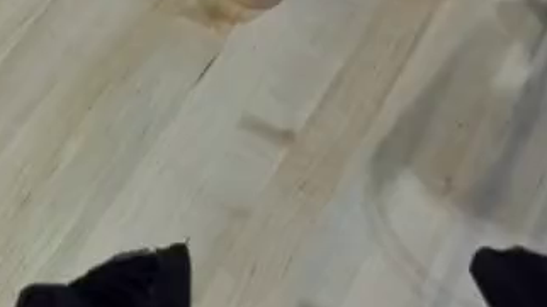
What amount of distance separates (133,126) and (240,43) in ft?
0.38

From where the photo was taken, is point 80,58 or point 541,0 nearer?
point 80,58

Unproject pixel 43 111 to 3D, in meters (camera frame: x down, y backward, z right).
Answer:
(-0.033, -0.465, -0.178)

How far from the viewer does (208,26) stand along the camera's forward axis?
51.9 centimetres

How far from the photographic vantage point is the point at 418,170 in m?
0.51

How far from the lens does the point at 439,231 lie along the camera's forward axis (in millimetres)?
490

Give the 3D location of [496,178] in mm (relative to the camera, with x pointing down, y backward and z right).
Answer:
(22, -516, 174)

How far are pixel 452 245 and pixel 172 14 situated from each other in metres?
0.29

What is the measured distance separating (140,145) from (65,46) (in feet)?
0.34

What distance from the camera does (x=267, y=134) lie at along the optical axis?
1.617 ft

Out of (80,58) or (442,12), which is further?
(442,12)

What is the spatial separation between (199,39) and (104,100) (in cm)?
9.4

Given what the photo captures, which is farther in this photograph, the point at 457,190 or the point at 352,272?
the point at 457,190

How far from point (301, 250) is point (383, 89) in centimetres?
15.4

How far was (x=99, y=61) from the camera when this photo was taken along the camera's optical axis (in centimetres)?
48.9

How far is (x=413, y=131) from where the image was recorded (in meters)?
0.52

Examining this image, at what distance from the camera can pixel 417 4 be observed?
564 millimetres

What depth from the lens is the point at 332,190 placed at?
1.594 feet

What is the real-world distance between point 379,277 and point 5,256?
0.27 meters

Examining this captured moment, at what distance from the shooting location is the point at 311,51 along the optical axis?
0.53 metres

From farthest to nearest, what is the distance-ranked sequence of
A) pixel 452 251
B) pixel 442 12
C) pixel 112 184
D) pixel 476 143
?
pixel 442 12 > pixel 476 143 > pixel 452 251 > pixel 112 184

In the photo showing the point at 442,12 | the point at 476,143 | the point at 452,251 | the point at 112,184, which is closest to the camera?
the point at 112,184

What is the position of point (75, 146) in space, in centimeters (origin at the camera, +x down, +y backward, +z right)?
(-0.6, -45.9, -15.1)
